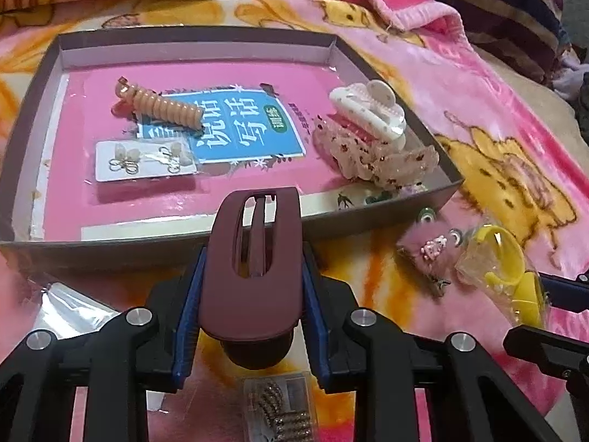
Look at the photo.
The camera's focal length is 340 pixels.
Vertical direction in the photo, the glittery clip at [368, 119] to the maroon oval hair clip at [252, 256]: down.
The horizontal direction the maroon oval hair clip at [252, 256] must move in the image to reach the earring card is left.
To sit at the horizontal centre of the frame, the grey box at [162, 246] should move right.
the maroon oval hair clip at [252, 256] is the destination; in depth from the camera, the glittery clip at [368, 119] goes closer
